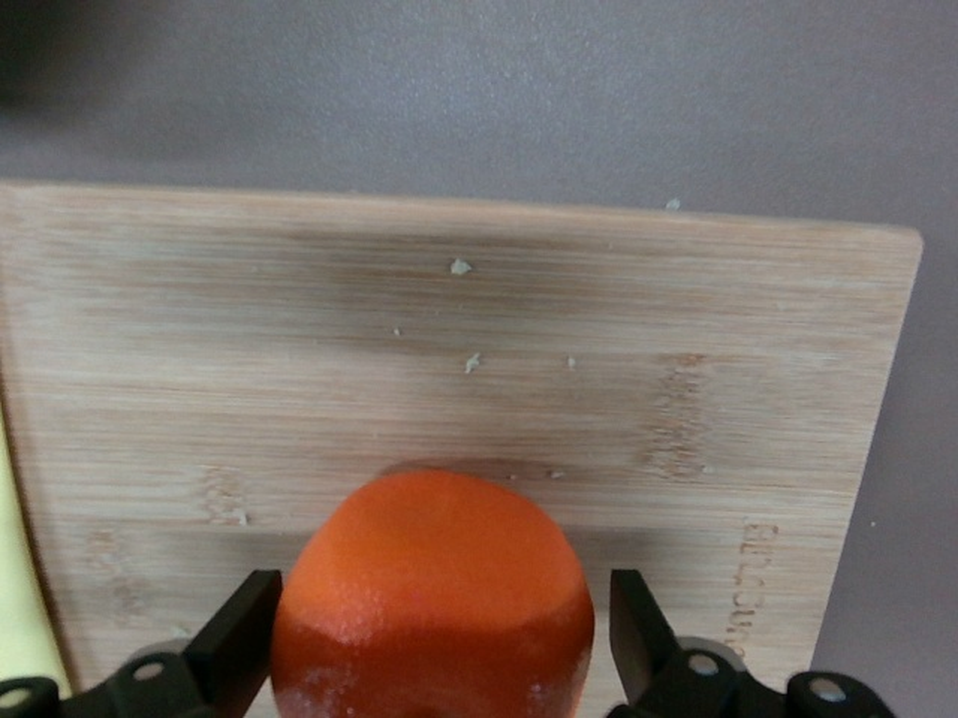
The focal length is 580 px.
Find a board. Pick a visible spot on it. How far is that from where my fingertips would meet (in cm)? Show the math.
Where the fingertips would meet: at (447, 584), depth ≈ 16.4 cm
Board: at (449, 331), depth ≈ 14.7 cm
Forward = object depth - fingertip depth = 14.7 - 16.4 = -1.7 cm
Right of the fingertips ≈ 0.2 cm
Down from the fingertips ≈ -7.1 cm
Straight-line distance = √(forward² + right² + down²) = √((-1.7)² + 0.2² + (-7.1)²) = 7.3 cm
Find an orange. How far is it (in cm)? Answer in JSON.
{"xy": [433, 597], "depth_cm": 11.5}
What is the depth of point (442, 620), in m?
0.113
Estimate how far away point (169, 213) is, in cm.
13.8
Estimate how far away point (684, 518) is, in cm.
16.4
